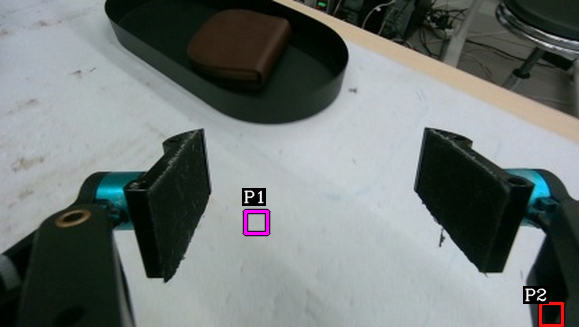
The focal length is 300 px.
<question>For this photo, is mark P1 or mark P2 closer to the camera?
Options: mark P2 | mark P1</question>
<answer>mark P2</answer>
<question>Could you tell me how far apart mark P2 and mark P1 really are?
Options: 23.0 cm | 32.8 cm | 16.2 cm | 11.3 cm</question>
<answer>16.2 cm</answer>
